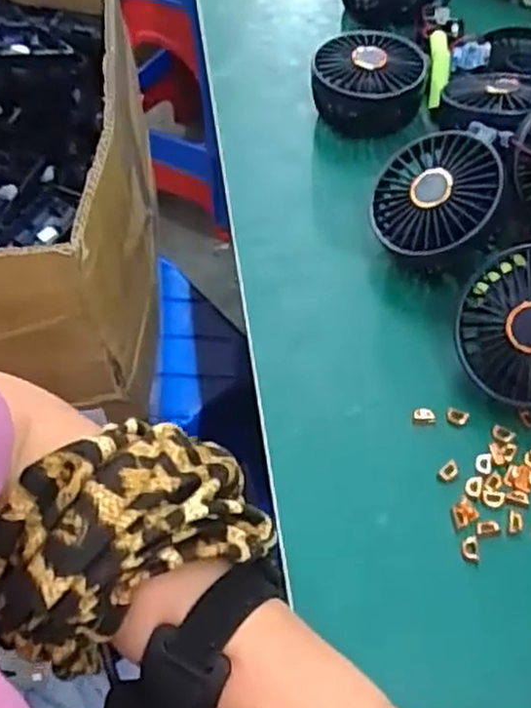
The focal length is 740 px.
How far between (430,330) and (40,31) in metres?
0.356

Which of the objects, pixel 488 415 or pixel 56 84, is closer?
pixel 488 415

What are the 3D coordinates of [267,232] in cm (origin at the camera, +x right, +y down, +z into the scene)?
(0.3, -8.3, 52.0)

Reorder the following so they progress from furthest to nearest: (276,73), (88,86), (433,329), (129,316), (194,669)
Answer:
(276,73), (88,86), (129,316), (433,329), (194,669)

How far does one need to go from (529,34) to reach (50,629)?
0.609 m

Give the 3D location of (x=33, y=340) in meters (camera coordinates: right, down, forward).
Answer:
(-0.139, -0.007, 0.464)

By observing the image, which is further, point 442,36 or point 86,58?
point 442,36

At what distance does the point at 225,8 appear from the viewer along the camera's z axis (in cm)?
69.4

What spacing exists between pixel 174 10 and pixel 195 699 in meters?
1.175

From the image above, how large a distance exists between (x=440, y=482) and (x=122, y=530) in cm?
18.2

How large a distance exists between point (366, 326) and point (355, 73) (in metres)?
0.208

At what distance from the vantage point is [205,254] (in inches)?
57.59

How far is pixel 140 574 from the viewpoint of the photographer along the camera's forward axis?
0.949 ft

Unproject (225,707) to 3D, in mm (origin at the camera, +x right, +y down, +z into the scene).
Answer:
(-15, 138, 283)

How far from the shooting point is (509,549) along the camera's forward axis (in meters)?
0.368

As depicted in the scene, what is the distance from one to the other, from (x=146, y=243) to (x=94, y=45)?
0.482 ft

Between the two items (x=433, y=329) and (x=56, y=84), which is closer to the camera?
(x=433, y=329)

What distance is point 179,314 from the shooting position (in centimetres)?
76.9

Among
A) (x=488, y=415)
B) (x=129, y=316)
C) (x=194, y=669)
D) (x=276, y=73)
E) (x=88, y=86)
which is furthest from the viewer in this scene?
(x=276, y=73)

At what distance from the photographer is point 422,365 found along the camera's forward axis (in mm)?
444

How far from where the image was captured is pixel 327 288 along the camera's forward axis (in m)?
0.496

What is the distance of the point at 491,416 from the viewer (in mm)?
416

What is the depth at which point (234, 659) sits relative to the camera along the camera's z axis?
284 mm
